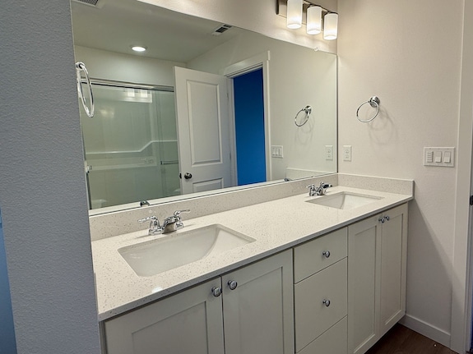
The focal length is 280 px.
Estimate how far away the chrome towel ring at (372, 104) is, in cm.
202.7
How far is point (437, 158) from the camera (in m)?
1.743
